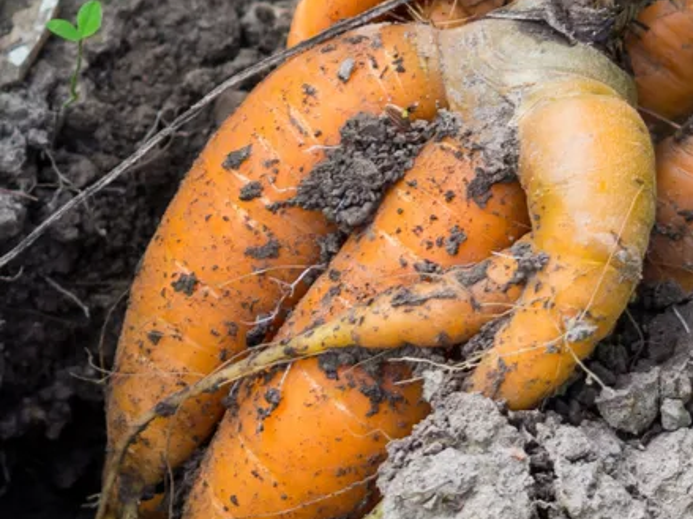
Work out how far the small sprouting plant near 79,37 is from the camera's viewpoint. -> roughly 32.7 cm
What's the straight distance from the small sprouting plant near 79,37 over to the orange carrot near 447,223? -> roughly 7.2 cm
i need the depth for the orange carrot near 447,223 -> roughly 31.0 cm
